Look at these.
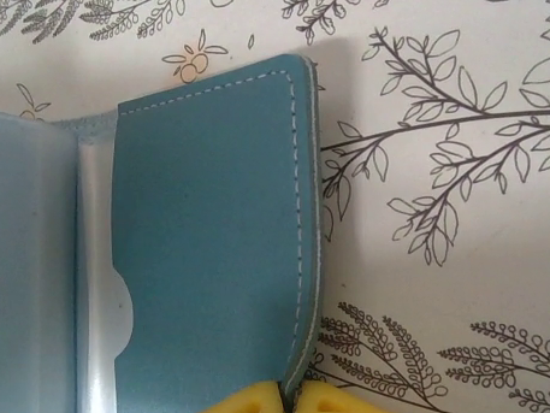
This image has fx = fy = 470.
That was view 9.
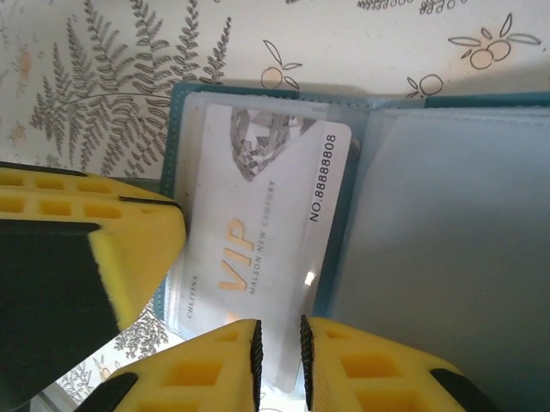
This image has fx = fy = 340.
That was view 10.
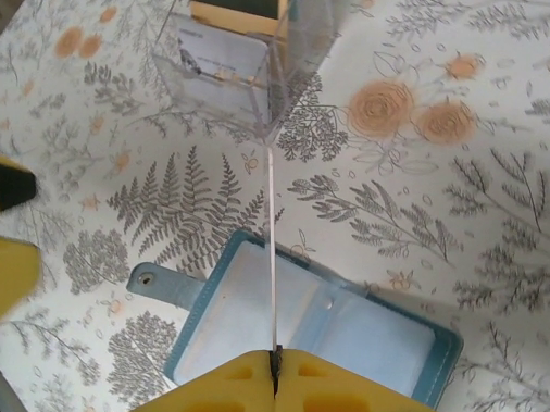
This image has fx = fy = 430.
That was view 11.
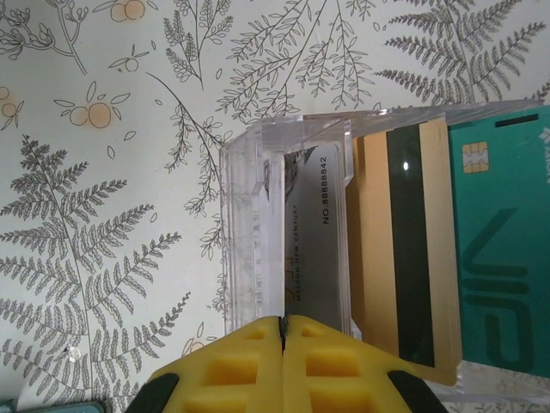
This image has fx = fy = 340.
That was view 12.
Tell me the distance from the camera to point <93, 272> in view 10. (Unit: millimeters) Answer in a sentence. Along the camera's viewing axis, point <93, 272> in view 10 is 88 millimeters out.
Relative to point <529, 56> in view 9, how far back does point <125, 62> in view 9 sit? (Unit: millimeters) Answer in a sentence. Relative to point <529, 56> in view 9, point <125, 62> in view 9 is further back by 46 millimeters.
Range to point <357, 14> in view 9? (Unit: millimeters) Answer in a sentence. Seen from the camera, point <357, 14> in view 9 lies at a depth of 99 millimeters.
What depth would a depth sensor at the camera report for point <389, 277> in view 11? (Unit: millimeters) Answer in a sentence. Looking through the camera, point <389, 277> in view 11 is about 234 millimeters away.
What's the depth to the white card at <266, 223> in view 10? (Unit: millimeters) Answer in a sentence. Along the camera's viewing axis, the white card at <266, 223> in view 10 is 107 millimeters out.
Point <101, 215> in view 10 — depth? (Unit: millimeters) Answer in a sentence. The picture puts point <101, 215> in view 10 at a depth of 103 millimeters.
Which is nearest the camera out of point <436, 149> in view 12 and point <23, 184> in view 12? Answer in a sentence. Between point <436, 149> in view 12 and point <23, 184> in view 12, the one more in the foreground is point <436, 149> in view 12.
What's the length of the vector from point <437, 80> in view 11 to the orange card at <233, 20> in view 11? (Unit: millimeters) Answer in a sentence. Point <437, 80> in view 11 and the orange card at <233, 20> in view 11 are 140 millimeters apart.
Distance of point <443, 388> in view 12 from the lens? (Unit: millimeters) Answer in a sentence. The picture puts point <443, 388> in view 12 at a depth of 112 millimeters.
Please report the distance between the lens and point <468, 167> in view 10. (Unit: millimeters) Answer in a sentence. Point <468, 167> in view 10 appears at a camera distance of 74 millimeters.
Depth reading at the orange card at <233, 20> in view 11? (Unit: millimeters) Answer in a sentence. The range from the camera to the orange card at <233, 20> in view 11 is 291 millimeters.
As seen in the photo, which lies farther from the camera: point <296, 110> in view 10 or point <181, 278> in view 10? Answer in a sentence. Of point <296, 110> in view 10 and point <181, 278> in view 10, the more remote from the camera is point <181, 278> in view 10.
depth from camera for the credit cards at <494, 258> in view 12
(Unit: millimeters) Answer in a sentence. Measured from the camera, the credit cards at <494, 258> in view 12 is 118 millimeters away.
